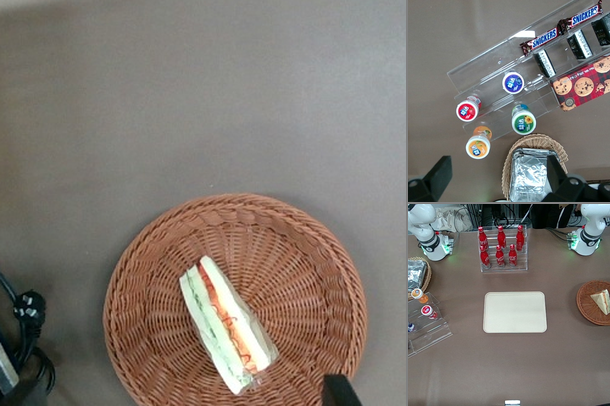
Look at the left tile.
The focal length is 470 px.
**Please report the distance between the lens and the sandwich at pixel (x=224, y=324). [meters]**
0.484 meters.

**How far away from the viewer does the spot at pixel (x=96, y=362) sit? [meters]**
0.594 meters.

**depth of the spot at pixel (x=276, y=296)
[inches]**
21.6 inches.

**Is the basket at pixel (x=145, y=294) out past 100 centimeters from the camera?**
Nope.

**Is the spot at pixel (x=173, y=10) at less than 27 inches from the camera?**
Yep.

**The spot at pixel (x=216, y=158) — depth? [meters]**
0.556 meters.

